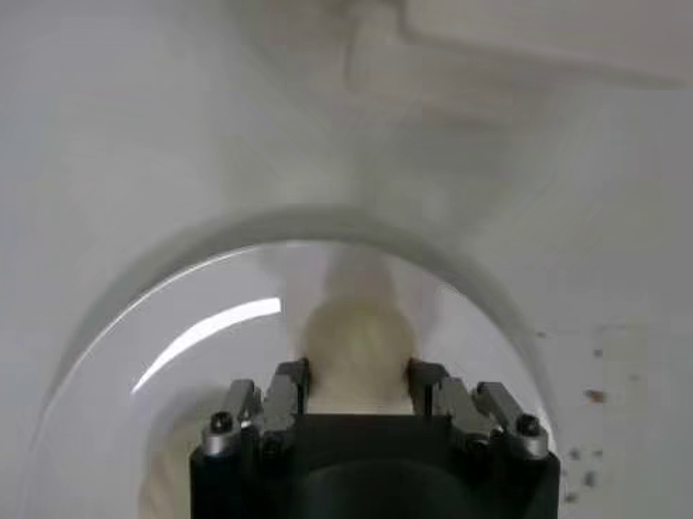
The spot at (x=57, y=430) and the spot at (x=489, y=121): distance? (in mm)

Roughly 343 millimetres in a straight line.

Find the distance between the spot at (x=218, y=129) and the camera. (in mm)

305 millimetres.

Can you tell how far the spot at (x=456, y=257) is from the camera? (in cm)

Approximately 32 centimetres.

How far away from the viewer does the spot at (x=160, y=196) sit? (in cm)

That's 30 centimetres.

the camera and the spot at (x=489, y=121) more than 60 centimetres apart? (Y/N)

N

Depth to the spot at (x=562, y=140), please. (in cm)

It's roughly 34 centimetres from the lens.

